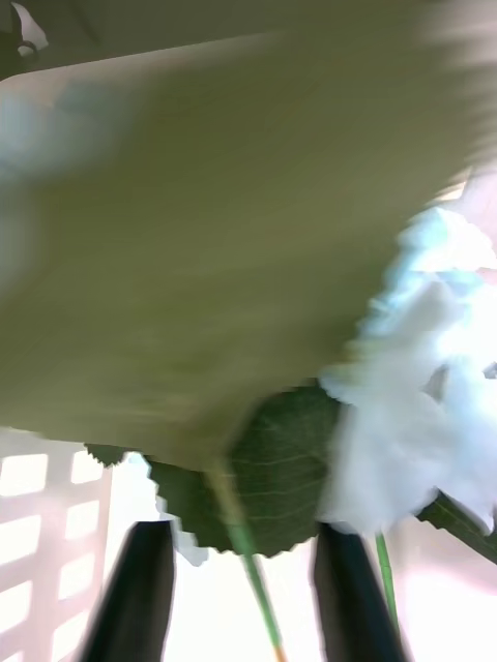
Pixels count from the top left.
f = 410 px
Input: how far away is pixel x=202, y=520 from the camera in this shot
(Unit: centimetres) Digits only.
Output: 13.1
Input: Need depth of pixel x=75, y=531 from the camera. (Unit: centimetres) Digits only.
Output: 19.3
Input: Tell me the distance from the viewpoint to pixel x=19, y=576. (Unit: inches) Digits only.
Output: 6.4
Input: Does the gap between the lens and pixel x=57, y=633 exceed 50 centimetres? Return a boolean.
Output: false
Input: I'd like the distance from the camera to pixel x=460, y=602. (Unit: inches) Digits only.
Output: 6.9
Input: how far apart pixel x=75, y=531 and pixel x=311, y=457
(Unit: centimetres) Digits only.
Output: 13.6
